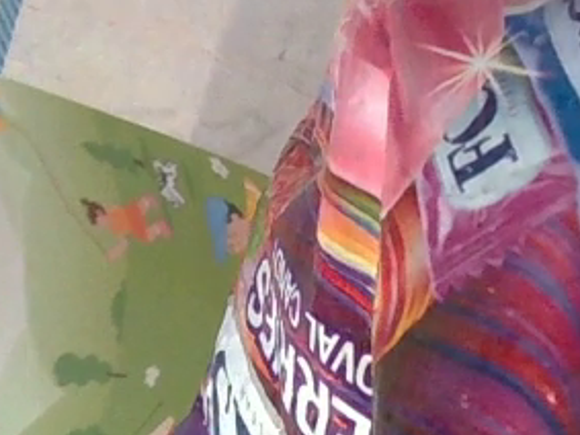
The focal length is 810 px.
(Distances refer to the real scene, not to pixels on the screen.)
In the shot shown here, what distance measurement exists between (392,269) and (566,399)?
22 millimetres

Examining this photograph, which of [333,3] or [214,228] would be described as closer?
[214,228]

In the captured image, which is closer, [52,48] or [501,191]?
[501,191]

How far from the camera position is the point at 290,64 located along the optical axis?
20.37 inches

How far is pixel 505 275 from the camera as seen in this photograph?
6.1 centimetres

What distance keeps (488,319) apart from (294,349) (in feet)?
0.206

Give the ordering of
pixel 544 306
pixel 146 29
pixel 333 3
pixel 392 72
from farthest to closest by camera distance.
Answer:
1. pixel 146 29
2. pixel 333 3
3. pixel 392 72
4. pixel 544 306

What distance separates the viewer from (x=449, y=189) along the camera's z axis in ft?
0.225

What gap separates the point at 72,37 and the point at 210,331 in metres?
0.377

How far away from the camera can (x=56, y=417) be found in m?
0.308

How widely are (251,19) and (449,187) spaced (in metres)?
0.500

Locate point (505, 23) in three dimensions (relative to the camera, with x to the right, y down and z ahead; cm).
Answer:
(2.0, -1.8, 7.1)

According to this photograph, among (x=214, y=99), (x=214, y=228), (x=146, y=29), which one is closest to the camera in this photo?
(x=214, y=228)

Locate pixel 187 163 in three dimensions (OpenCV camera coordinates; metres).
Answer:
(-0.048, -0.026, 0.399)

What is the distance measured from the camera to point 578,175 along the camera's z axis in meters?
0.060

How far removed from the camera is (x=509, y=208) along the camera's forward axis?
63mm

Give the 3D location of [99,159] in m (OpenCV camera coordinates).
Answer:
(-0.077, -0.024, 0.343)

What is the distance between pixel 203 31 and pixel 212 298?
256mm

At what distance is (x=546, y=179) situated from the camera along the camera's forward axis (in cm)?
6.2

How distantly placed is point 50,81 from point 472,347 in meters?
0.658

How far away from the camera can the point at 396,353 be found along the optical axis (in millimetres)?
69

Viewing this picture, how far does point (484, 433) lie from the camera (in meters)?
0.059

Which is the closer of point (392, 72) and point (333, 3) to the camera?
point (392, 72)
